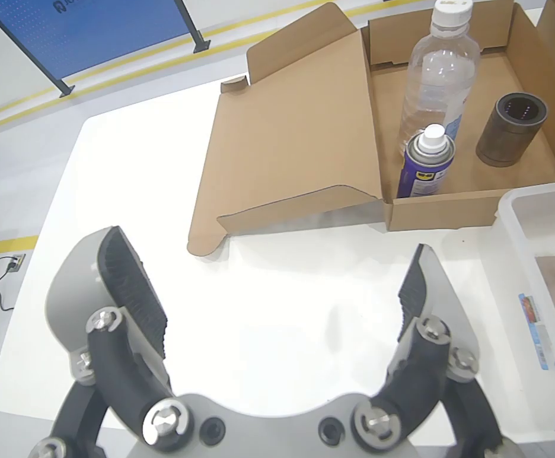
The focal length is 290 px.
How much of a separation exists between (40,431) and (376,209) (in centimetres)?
154.8

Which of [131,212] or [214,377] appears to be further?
[131,212]

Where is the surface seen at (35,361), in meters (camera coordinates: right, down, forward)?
(-0.358, 0.195, 0.391)

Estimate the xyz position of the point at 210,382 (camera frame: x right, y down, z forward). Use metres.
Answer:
(-0.076, 0.175, 0.319)

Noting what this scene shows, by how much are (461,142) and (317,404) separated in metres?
0.36

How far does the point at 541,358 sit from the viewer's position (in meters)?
0.21

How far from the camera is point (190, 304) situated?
1.207 ft

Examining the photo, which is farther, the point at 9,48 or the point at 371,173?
the point at 9,48

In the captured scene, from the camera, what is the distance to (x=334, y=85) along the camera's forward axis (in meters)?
0.40

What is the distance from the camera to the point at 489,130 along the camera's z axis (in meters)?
0.32

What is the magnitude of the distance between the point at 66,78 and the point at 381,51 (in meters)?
3.33

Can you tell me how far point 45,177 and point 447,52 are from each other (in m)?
2.57

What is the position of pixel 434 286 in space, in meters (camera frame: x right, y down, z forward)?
(0.055, 0.020, 0.101)

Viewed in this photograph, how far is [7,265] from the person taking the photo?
164.6 cm

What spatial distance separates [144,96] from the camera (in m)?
2.16

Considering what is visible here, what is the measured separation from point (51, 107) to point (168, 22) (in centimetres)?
144.6

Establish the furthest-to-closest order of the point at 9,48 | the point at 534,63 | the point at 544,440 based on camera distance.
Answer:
the point at 9,48 → the point at 534,63 → the point at 544,440

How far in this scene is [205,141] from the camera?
0.50 metres

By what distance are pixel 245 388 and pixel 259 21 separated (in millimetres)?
2591

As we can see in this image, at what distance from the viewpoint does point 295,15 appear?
2099 mm

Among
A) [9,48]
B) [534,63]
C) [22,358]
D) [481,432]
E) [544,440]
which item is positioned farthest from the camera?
[9,48]

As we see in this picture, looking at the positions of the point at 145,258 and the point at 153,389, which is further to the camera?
the point at 145,258

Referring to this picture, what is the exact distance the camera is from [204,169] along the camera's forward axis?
1.524 feet
